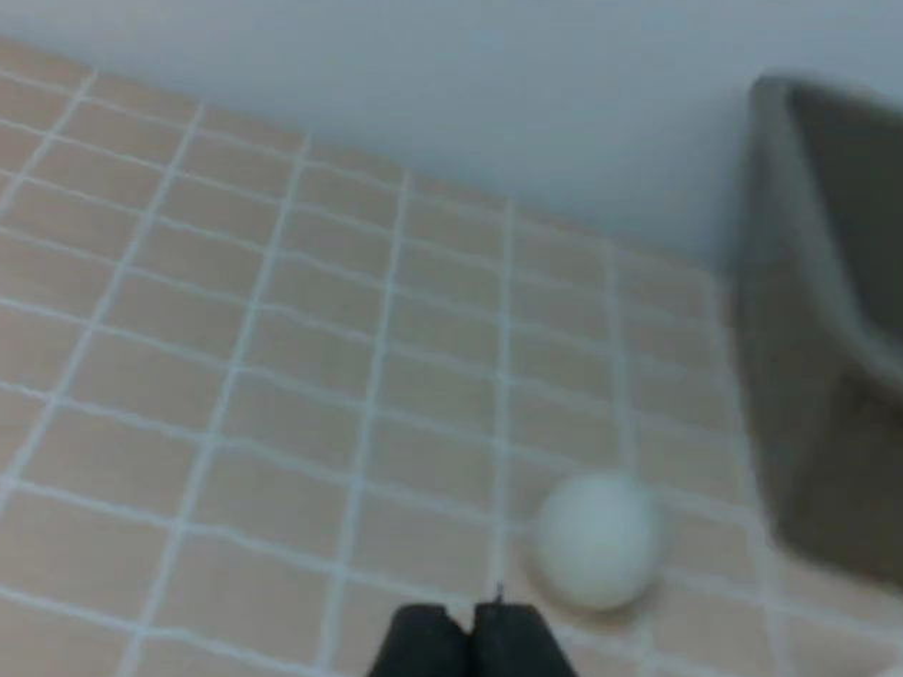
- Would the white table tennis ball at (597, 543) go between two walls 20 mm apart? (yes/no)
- no
